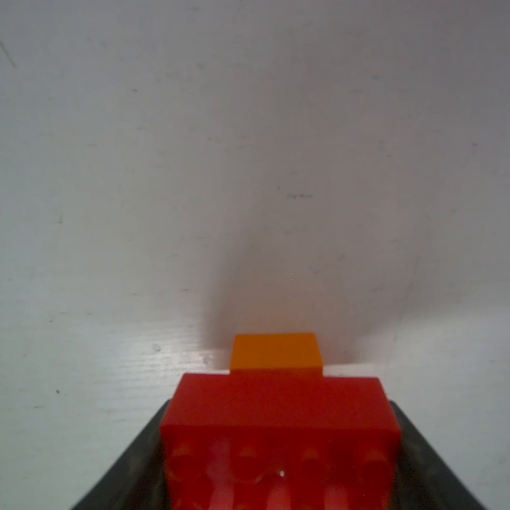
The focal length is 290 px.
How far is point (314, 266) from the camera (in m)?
0.105
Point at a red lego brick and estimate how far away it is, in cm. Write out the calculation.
Location: (270, 441)
Edge pixels: (162, 441), (399, 441)
Size in the image = 399 - 162 = 237 px
Real size ≈ 5.4 cm
Depth = focal length · real size / size in the image = 290 · 5.4 / 237 = 6.6 cm
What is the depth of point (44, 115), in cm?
8.6
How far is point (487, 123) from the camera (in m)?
0.094
